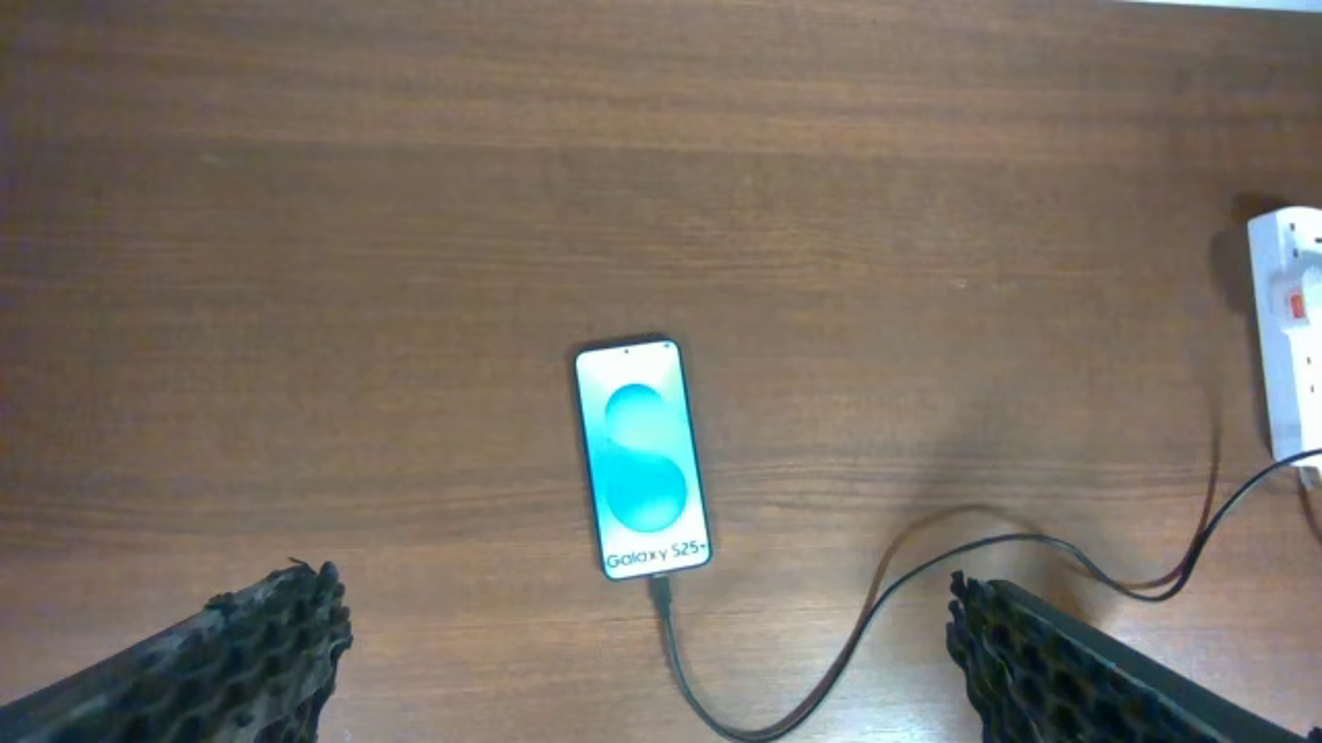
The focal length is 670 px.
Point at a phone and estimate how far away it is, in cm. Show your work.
Pixel: (645, 481)
Opposite edges: (623, 344), (659, 572)
Apparent size = sqrt((659 - 623)**2 + (572 - 344)**2) = 231 px
Real size ~ 15.8 cm
Depth = focal length * real size / apparent size = 670 * 15.8 / 231 = 45.8 cm
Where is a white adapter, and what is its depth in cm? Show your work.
Pixel: (1283, 230)
Opposite edges: (1284, 209), (1284, 457)
Apparent size = 457 - 209 = 248 px
Real size ~ 20.0 cm
Depth = focal length * real size / apparent size = 670 * 20.0 / 248 = 54.0 cm
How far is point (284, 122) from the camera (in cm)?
46.6
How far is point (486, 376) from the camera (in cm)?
46.4
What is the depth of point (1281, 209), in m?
0.567
